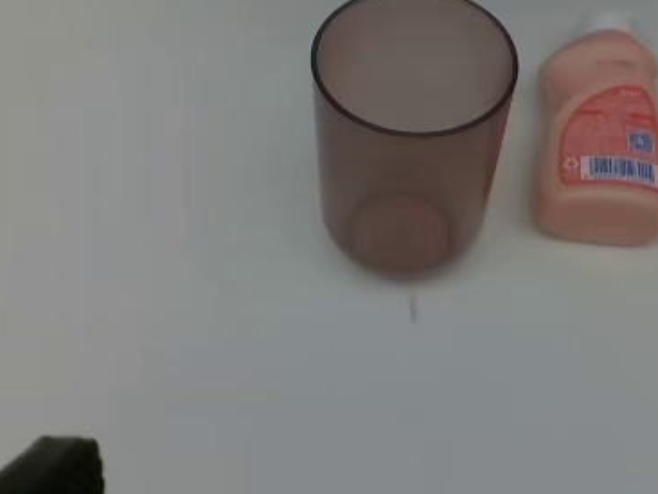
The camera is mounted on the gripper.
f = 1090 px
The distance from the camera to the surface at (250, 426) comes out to 388 mm.
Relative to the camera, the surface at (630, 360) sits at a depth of 401 mm.
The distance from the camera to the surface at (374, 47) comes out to 372 mm.
